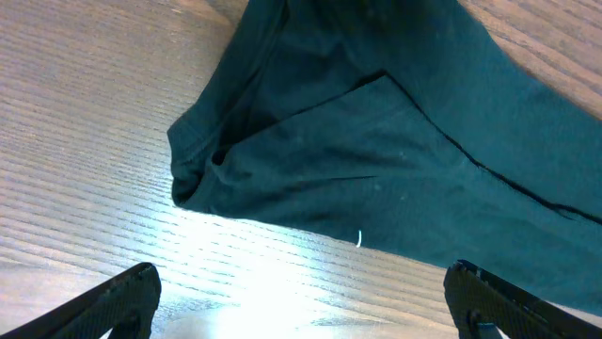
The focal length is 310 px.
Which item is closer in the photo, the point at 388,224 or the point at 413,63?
the point at 413,63

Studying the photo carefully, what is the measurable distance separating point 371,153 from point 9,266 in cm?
25.0

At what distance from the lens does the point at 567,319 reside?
6.3 centimetres

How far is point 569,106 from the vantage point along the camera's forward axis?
223 millimetres

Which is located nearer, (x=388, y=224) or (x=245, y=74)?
(x=245, y=74)

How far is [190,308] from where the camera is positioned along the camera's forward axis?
221mm

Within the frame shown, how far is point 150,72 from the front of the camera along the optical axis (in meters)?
0.183

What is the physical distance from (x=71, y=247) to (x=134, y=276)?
6.43 inches

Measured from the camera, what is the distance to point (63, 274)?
8.00 inches

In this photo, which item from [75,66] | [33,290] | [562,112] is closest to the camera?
[75,66]

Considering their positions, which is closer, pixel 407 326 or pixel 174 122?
pixel 174 122

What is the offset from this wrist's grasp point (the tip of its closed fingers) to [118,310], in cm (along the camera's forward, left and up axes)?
(-2.1, 4.4, -0.1)

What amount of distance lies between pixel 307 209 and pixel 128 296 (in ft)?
0.471

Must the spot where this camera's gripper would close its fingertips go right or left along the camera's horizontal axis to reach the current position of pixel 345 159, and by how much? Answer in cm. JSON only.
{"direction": "right", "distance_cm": 3.0}

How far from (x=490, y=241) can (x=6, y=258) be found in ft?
1.126

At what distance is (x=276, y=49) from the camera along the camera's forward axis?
0.188 meters

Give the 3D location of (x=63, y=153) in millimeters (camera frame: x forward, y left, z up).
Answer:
(186, 148, 10)

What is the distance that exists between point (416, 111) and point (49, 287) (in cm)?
27.6

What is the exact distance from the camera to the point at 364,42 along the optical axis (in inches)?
7.63

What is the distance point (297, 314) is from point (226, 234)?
85mm

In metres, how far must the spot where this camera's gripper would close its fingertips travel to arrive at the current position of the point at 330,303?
0.158

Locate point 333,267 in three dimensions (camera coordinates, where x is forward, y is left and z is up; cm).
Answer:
(22.9, -2.3, -7.3)

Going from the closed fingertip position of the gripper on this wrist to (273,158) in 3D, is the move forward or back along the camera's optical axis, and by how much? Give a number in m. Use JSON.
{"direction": "forward", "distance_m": 0.105}

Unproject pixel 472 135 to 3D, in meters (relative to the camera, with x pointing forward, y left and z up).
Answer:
(0.217, -0.121, 0.025)

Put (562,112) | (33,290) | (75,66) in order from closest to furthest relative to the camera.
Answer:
1. (75,66)
2. (33,290)
3. (562,112)

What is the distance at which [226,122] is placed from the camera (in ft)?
0.637

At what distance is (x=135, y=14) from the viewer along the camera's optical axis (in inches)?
6.88
